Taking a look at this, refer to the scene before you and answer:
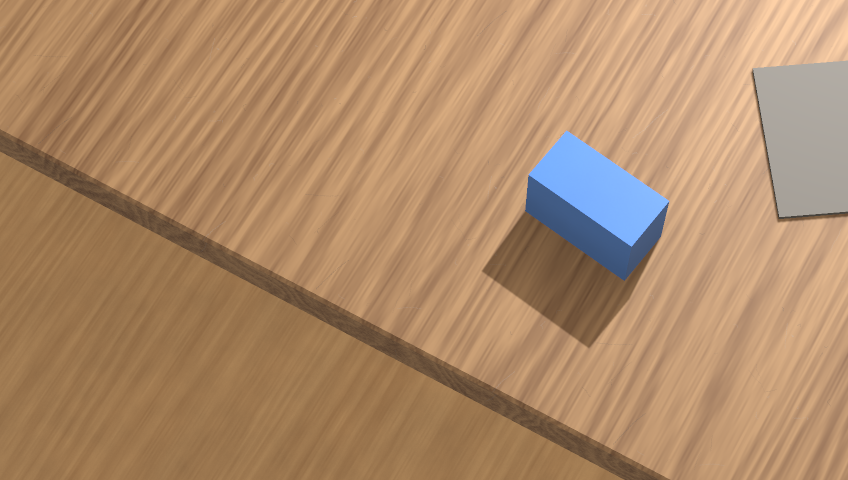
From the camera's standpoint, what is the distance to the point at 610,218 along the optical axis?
1.036 meters

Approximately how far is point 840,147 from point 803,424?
15.9cm

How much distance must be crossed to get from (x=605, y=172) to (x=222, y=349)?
2.396ft

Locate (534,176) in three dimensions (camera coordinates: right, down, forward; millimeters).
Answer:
(56, -32, 1046)

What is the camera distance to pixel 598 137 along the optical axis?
1.104 m

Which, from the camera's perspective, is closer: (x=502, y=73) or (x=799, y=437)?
(x=799, y=437)

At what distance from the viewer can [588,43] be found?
3.702ft

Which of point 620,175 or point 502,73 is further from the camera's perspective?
point 502,73

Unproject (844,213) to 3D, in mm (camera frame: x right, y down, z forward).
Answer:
(222, -14, 1084)

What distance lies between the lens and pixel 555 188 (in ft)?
3.423

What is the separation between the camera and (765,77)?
1.116 metres

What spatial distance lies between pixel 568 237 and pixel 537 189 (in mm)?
37

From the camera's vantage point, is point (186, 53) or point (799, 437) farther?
point (186, 53)

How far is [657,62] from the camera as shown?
1.123 metres

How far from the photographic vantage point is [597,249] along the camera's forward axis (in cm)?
106.1

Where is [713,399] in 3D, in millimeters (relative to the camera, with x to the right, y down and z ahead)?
(147, 81, 1041)

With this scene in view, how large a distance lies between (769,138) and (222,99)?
0.972 feet

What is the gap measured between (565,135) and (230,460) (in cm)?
70.2

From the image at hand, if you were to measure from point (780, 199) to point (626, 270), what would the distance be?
0.097 meters

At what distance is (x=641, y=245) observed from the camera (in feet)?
3.441

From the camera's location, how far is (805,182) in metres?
1.089
